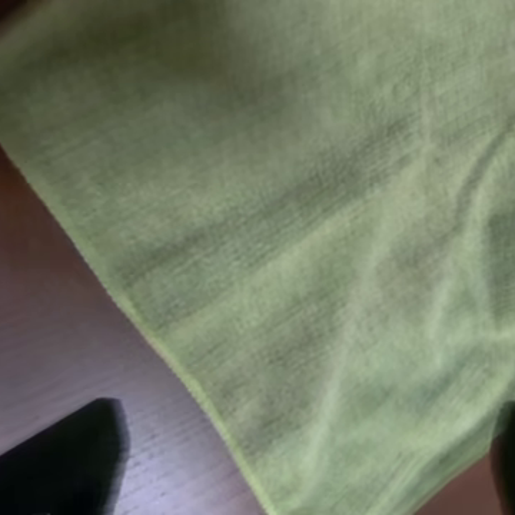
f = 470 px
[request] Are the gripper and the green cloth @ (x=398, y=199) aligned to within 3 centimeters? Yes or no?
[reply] No
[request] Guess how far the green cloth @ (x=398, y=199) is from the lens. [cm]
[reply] That's 23.1 centimeters.
